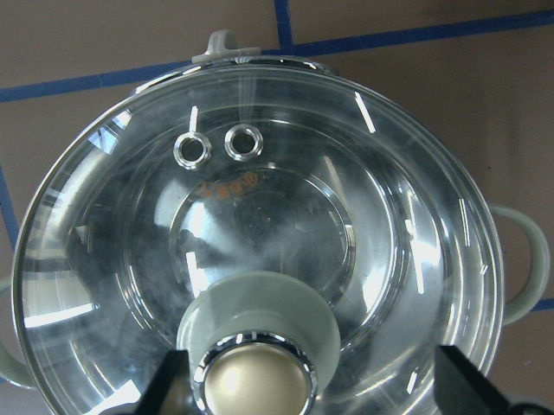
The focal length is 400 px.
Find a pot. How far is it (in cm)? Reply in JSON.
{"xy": [349, 257], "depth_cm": 24.6}
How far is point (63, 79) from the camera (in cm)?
30.1
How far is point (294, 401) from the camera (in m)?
0.141
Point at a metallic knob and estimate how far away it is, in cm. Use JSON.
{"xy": [256, 379], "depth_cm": 14.0}
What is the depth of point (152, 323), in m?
0.236
